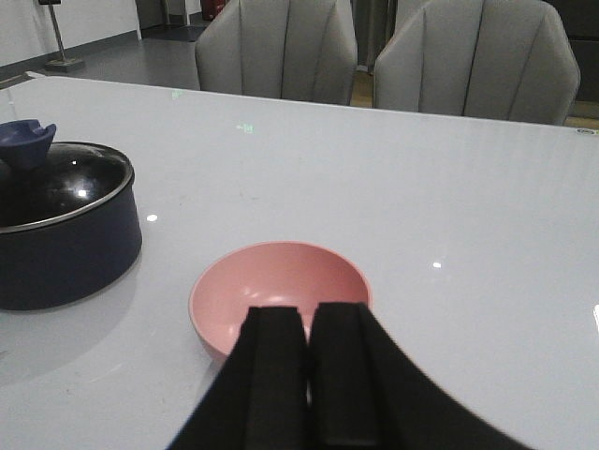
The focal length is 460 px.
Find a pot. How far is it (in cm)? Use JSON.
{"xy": [69, 224], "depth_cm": 38.0}
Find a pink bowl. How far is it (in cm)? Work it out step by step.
Pixel: (269, 274)
Edge pixels: (191, 317), (355, 266)
Apparent size = √((355 − 191)² + (317 − 266)²) = 172 px
Physical size ≈ 14.0 cm
Depth = focal length × physical size / apparent size = 460 × 14.0 / 172 = 37.4 cm
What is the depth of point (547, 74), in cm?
102.8
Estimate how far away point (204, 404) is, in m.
0.076
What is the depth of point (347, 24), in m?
1.174
